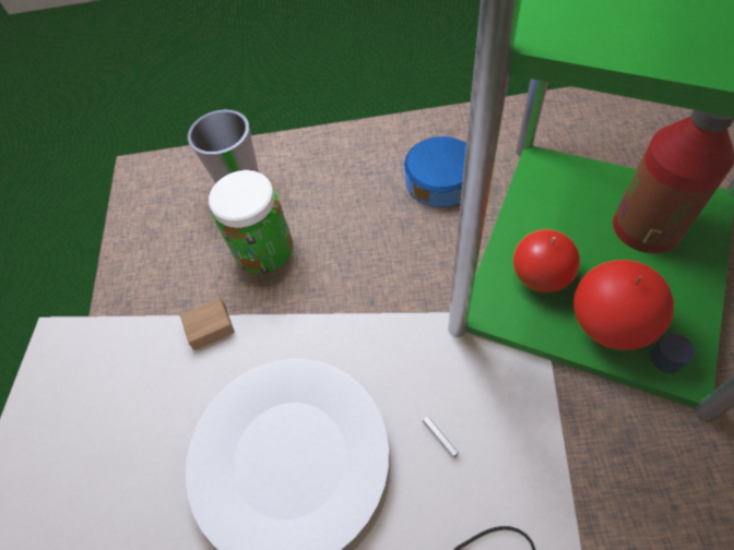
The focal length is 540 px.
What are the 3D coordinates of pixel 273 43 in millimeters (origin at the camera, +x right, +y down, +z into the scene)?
(-378, -938, 2174)

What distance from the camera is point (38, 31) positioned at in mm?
2366

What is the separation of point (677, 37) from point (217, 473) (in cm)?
45.6

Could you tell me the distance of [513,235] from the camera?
0.576 m

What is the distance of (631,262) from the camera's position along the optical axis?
0.470 m

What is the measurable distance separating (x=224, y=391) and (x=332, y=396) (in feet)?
0.336

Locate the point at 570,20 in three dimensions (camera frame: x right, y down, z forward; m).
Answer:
(0.103, -0.130, 0.275)

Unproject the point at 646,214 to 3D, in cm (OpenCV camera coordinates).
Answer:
(26.3, -5.7, 51.2)

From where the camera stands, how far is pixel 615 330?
1.489 ft

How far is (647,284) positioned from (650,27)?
24.4 centimetres

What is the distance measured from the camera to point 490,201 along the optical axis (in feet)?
2.030

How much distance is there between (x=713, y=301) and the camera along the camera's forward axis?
51.7cm

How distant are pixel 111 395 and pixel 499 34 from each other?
0.480 m

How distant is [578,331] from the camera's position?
512mm

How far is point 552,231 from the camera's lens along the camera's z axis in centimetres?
51.1

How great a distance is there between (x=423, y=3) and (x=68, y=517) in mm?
2258

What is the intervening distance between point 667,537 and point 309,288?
0.386m

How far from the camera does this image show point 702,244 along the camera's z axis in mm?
550
